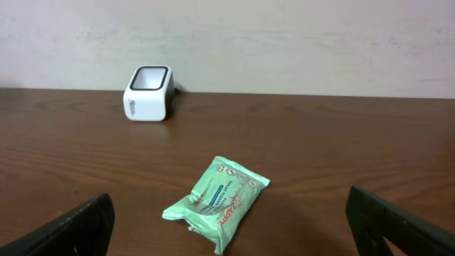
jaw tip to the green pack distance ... 17.3 cm
